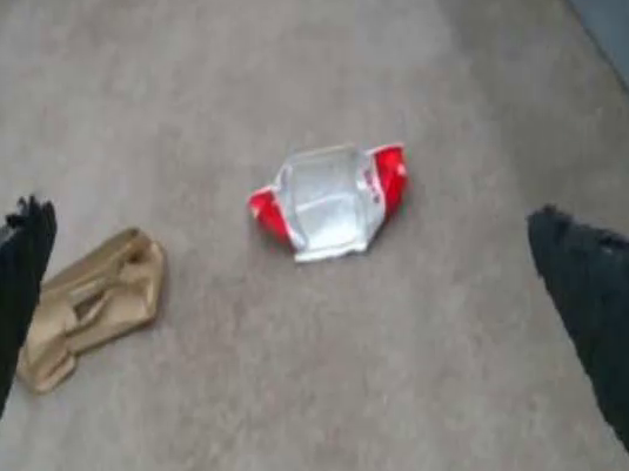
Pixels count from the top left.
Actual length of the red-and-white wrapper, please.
About 5.7 in.
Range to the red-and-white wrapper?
Maybe 21.4 in.
